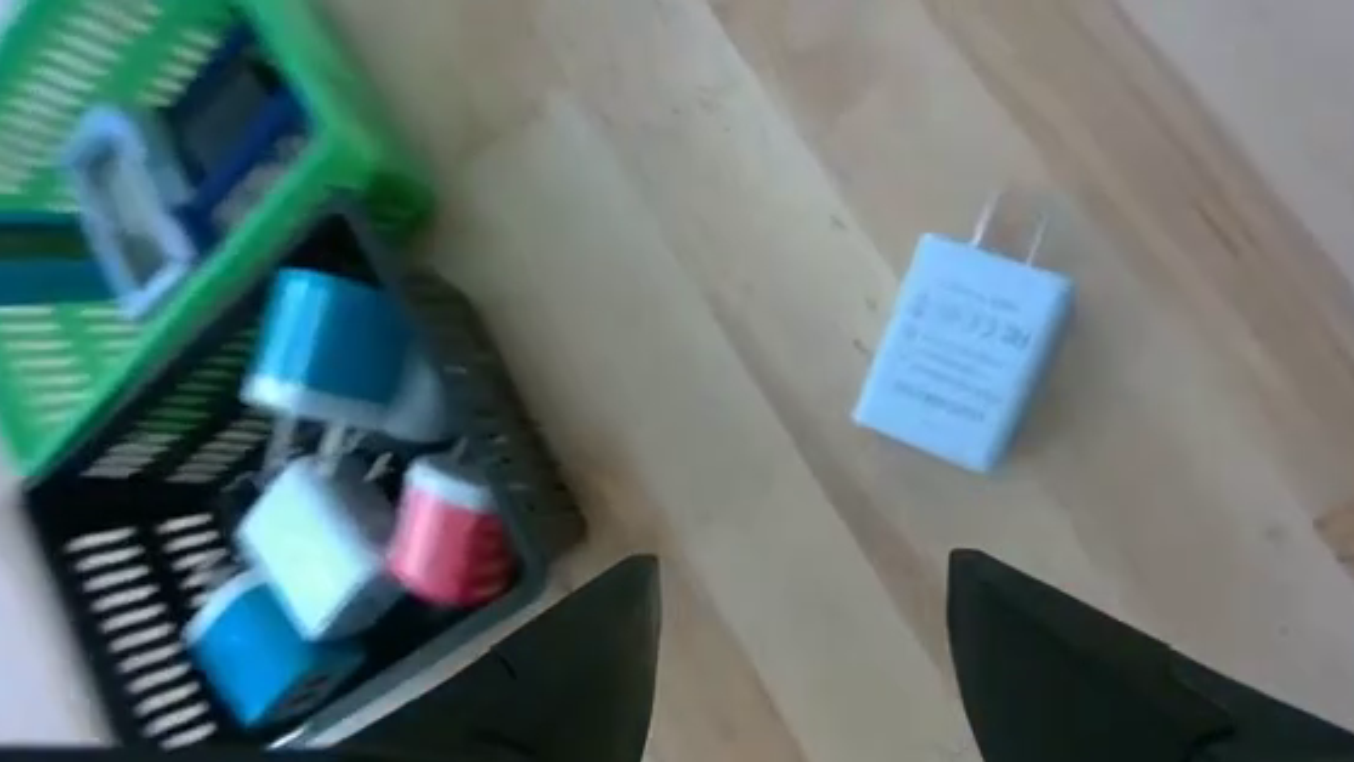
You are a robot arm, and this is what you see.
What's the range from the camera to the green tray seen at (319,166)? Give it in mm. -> 191 mm
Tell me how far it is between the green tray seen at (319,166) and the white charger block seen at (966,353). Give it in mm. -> 162 mm
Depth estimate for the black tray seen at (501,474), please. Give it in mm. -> 184 mm
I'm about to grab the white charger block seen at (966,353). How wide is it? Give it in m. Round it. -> 0.04 m
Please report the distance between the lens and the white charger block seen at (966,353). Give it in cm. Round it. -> 17 cm
